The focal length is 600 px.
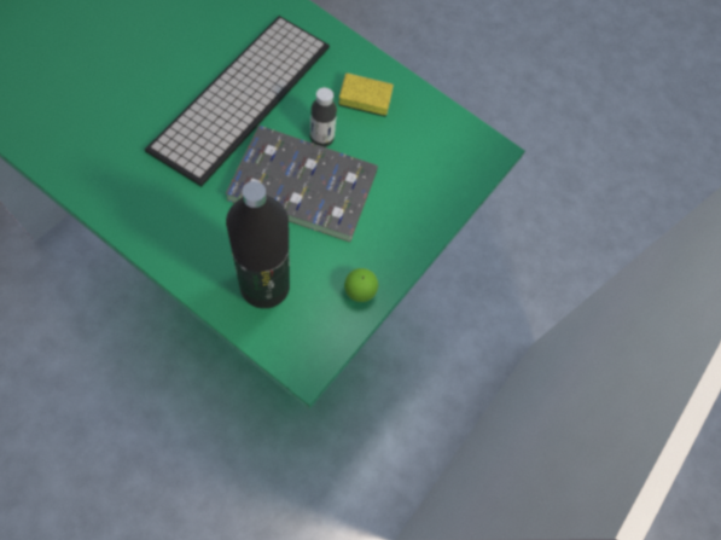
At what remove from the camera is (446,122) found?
4.147 feet

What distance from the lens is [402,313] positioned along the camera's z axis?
6.019 ft

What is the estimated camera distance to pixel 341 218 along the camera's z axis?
43.82 inches

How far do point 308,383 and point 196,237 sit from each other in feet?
1.113

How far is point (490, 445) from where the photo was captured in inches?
50.10

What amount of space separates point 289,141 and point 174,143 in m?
0.215

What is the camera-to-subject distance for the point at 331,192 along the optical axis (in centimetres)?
113.4

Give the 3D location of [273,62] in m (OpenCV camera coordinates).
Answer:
(-0.179, -0.427, 1.260)

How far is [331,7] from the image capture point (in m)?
2.337

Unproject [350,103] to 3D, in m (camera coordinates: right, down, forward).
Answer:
(-0.019, -0.339, 1.235)

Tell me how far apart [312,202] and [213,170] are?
0.648 ft

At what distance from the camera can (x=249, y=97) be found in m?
1.217

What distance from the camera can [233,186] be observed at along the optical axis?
1117 mm

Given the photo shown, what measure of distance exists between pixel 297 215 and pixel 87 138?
16.89 inches

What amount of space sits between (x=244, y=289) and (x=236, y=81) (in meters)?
0.475

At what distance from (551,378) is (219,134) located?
2.674ft

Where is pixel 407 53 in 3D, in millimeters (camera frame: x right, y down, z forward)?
(178, -811, 2282)

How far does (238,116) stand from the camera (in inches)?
46.98

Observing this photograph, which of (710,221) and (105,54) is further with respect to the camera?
(105,54)
